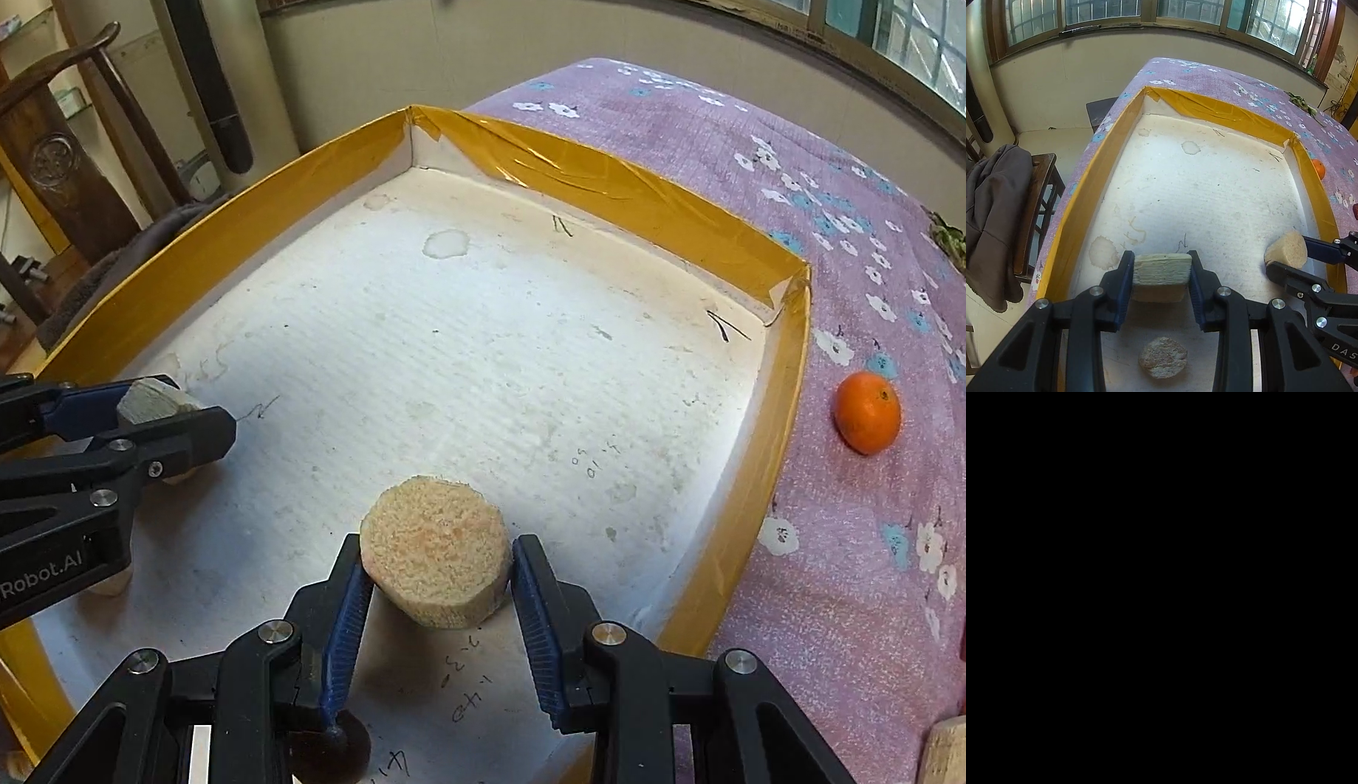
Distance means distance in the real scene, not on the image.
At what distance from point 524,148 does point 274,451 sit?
0.19 metres

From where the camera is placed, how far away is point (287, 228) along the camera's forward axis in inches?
8.07

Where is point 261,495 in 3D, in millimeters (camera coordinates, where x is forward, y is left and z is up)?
(137, 75, -34)

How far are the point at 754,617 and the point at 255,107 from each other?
6.141 ft

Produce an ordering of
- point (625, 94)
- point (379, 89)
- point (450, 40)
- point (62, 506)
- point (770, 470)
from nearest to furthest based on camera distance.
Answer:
point (62, 506) < point (770, 470) < point (625, 94) < point (450, 40) < point (379, 89)

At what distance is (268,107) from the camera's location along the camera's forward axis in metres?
1.34

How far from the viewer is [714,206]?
0.566 ft

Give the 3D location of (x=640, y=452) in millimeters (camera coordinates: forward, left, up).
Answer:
(149, -54, -20)

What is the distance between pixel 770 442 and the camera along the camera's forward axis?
11.5 cm

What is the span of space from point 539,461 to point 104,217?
831mm

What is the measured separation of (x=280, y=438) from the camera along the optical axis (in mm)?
150

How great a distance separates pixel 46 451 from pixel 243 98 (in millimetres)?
1699

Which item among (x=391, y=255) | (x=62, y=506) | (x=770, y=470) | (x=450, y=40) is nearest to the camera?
(x=62, y=506)

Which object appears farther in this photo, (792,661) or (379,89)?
(379,89)

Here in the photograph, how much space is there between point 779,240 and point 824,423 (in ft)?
0.45

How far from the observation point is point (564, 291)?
192mm

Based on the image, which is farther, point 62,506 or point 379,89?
point 379,89

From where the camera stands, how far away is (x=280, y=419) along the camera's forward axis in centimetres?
15.4

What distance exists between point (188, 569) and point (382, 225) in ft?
0.60

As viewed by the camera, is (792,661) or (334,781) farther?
(792,661)

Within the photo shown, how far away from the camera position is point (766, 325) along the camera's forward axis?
0.19 metres

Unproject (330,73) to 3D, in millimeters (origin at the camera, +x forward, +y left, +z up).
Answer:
(1344, 533, 1229)

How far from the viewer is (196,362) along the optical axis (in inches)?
6.66
